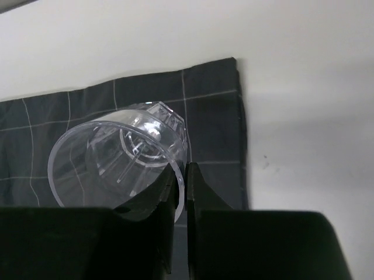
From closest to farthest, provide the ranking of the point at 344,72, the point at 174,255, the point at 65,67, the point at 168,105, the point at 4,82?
the point at 174,255
the point at 344,72
the point at 168,105
the point at 65,67
the point at 4,82

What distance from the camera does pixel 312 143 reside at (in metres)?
0.266

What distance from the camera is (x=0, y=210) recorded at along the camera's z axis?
0.034 m

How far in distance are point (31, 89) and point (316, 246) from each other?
0.467m

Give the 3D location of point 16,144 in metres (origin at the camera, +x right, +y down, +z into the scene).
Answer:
(-0.311, 0.011, 0.400)

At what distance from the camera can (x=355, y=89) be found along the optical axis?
0.820ft

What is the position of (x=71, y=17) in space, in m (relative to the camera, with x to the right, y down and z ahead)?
(-0.188, -0.187, 0.352)

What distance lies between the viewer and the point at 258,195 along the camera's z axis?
0.289 meters

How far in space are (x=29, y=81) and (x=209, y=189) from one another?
0.422 m

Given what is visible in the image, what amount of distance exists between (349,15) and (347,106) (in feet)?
0.326

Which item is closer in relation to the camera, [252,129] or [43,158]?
[252,129]

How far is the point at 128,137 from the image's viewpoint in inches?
7.70

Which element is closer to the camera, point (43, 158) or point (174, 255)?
point (174, 255)

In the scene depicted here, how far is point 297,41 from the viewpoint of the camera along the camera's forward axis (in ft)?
0.864

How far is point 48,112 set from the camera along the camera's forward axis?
37.0cm

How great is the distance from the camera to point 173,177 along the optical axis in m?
0.115

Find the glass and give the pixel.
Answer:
[116, 157]

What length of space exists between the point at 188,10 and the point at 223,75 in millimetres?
100
